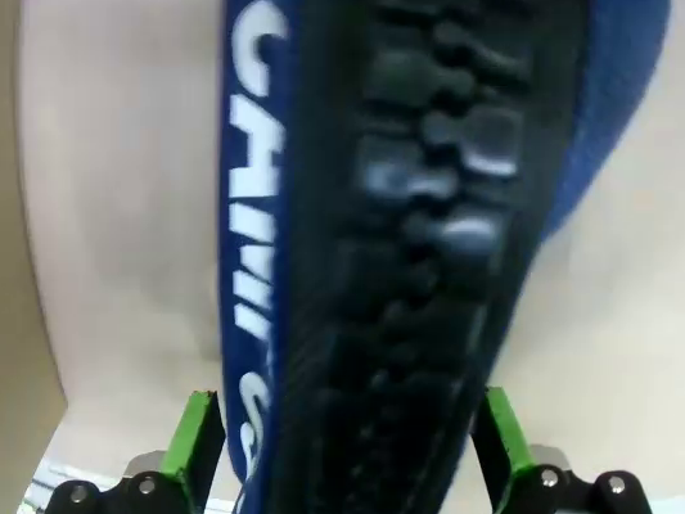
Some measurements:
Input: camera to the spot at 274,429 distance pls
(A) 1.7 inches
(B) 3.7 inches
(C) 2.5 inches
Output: B
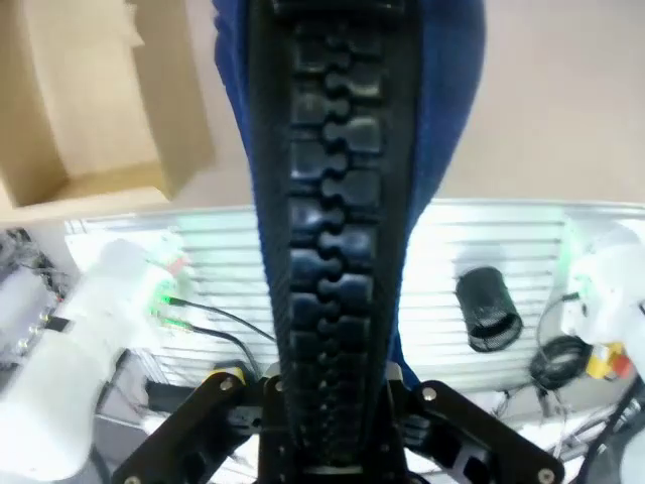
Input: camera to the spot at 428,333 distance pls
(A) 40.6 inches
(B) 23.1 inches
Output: B
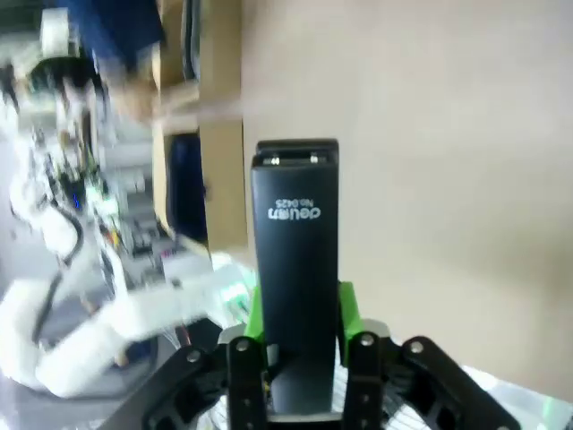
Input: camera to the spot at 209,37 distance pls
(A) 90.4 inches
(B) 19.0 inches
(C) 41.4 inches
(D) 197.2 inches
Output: B
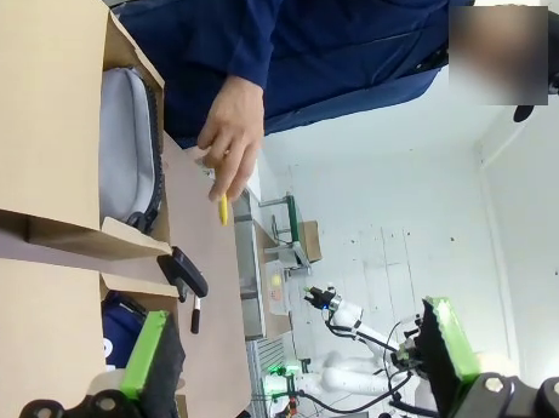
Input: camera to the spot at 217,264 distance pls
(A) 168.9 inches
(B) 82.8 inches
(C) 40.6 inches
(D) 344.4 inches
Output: C
